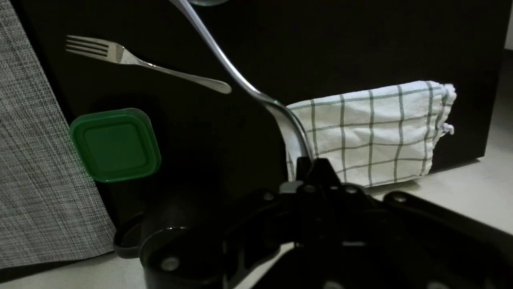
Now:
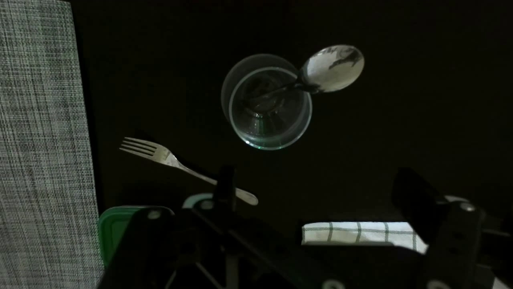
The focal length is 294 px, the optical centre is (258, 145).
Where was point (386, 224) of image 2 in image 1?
[370, 91]
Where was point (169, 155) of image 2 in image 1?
[124, 52]
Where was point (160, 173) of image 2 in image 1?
[121, 74]
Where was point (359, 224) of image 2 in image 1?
[341, 96]
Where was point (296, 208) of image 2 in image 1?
[274, 90]
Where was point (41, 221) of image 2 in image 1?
[16, 146]
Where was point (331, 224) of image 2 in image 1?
[312, 101]
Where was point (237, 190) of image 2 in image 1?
[204, 79]
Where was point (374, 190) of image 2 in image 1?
[353, 56]
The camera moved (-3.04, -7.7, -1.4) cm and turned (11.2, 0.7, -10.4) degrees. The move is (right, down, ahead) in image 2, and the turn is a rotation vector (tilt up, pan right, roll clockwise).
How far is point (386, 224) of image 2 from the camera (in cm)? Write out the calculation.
Same point in image 1: (370, 91)
Lens distortion: small
With the camera's turn undone = (370, 91) rotated by (-11.2, -0.7, 10.4) degrees = (367, 169)
Parallax in y = 169 − 224 = -55 px
Pixels from centre = 169 − 145 = 24 px
Depth = (focal length × move down − pixels from centre × move ahead) ÷ parallax = (294 × (-7.7) − 24 × (-1.4)) ÷ (-55) = (-2263.8 − (-33.6)) ÷ (-55) = -2230.2 ÷ (-55) = 40.5 cm
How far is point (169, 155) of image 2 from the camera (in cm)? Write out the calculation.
Same point in image 1: (124, 52)
Lens distortion: small
With the camera's turn undone = (124, 52) rotated by (-11.2, -0.7, 10.4) degrees = (139, 90)
Parallax in y = 90 − 155 = -65 px
Pixels from centre = 90 − 145 = -55 px
Depth = (focal length × move down − pixels from centre × move ahead) ÷ parallax = (294 × (-7.7) − (-55) × (-1.4)) ÷ (-65) = (-2263.8 − 77) ÷ (-65) = -2340.8 ÷ (-65) = 36.0 cm
